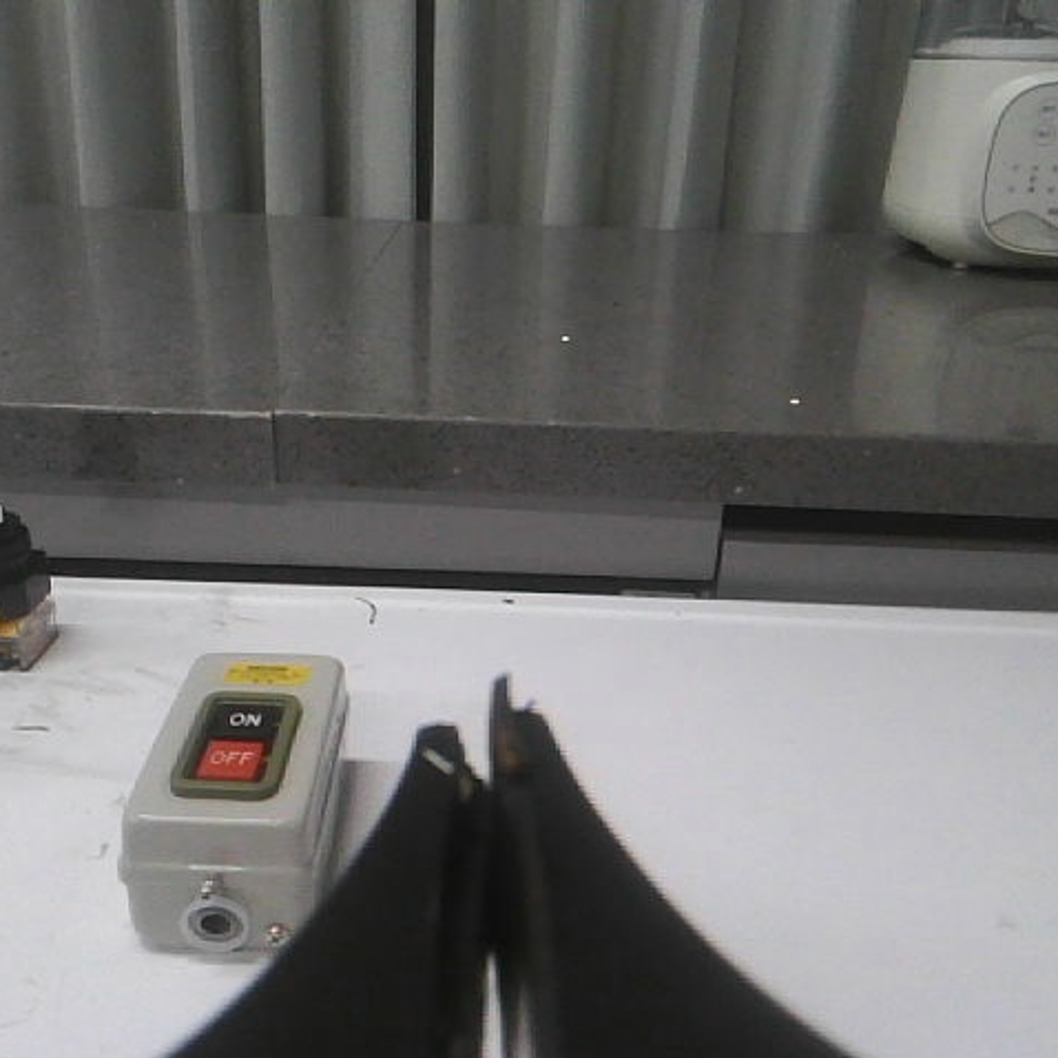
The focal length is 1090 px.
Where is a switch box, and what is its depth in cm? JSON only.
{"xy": [233, 808], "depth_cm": 32.4}
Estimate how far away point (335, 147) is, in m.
1.113
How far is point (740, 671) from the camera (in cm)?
49.6
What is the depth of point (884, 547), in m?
0.550
